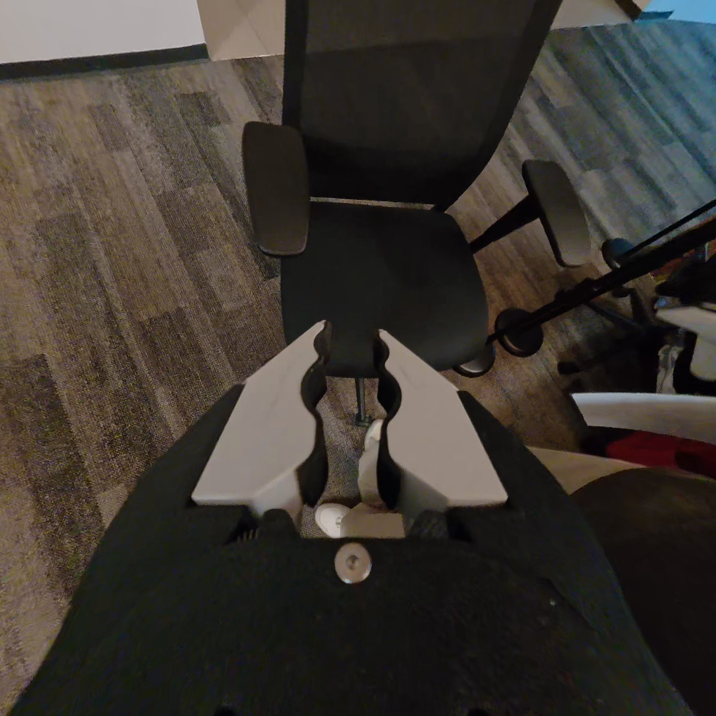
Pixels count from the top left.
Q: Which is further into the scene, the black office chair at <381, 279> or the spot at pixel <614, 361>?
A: The spot at pixel <614, 361>
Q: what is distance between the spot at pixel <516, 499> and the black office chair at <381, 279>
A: 70.5 centimetres
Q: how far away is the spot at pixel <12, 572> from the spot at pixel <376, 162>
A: 143.7 centimetres
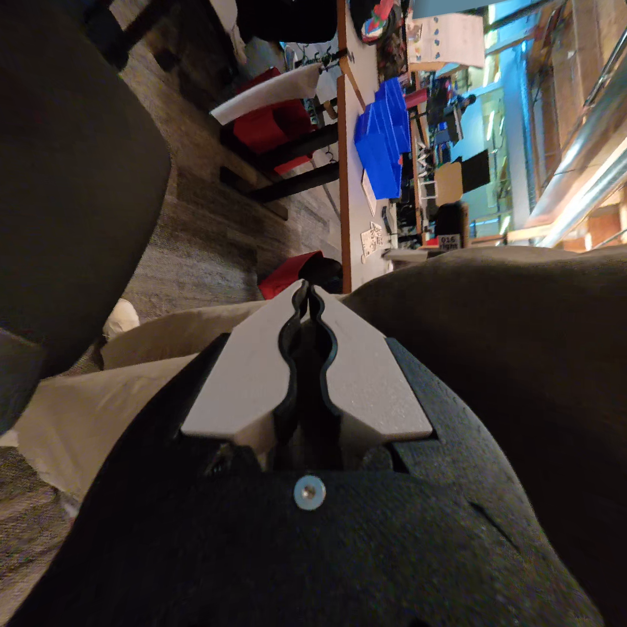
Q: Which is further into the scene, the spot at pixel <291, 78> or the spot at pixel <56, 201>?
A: The spot at pixel <291, 78>
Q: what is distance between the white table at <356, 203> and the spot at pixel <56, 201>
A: 80.3 centimetres
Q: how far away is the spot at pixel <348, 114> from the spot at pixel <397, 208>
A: 200.0 centimetres
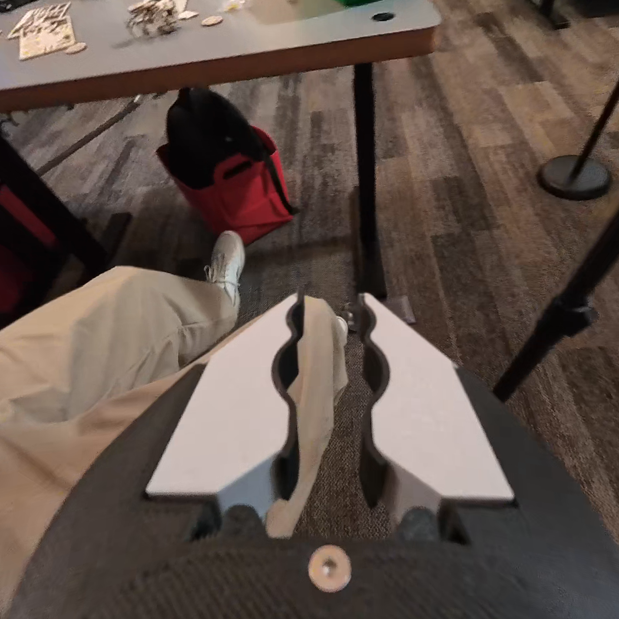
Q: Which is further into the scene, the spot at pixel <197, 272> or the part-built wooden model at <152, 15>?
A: The spot at pixel <197, 272>
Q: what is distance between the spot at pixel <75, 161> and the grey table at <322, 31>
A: 192.9 centimetres
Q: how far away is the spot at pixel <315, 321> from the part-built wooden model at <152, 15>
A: 56.9 centimetres
